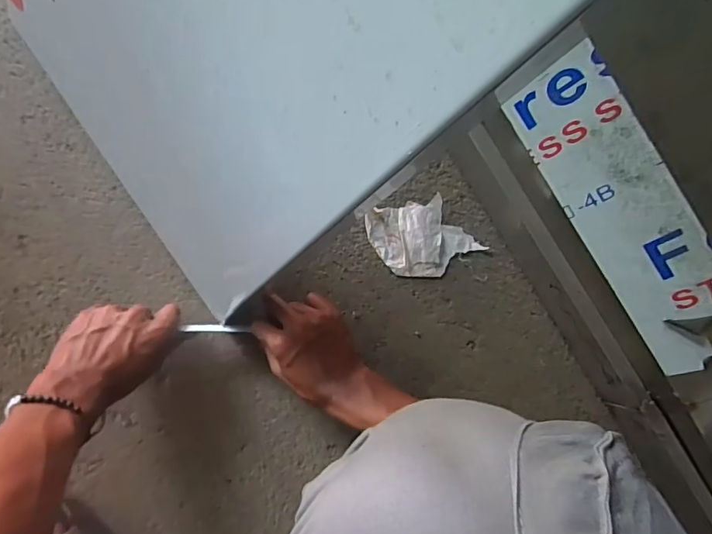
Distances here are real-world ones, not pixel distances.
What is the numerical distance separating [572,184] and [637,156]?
0.06m

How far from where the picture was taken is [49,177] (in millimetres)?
529

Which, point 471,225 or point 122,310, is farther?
point 471,225

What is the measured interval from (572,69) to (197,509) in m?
0.61

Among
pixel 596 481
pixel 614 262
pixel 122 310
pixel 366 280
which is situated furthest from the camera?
pixel 366 280

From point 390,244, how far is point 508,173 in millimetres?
160

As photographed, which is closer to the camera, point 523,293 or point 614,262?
point 614,262

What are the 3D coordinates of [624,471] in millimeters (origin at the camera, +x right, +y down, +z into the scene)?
(111, 84, 196)

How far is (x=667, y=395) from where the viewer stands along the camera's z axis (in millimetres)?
540

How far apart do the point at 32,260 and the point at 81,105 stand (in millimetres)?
176

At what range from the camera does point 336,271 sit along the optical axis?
58.3cm

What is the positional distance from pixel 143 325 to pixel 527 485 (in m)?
0.39

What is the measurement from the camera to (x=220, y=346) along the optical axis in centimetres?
54.4

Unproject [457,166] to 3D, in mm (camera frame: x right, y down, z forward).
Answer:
(131, -128, 621)

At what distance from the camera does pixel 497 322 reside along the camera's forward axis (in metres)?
0.62

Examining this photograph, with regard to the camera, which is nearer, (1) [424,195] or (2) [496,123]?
(2) [496,123]

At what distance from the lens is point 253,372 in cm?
55.3

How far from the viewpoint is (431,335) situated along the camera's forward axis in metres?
0.60

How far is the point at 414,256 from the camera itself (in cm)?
59.6

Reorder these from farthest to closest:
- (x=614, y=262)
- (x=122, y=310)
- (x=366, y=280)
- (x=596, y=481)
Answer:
(x=366, y=280)
(x=614, y=262)
(x=122, y=310)
(x=596, y=481)

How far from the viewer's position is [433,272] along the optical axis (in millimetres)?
601

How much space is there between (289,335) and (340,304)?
137 mm

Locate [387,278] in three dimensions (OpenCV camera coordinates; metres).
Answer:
(0.039, 0.015, 0.592)
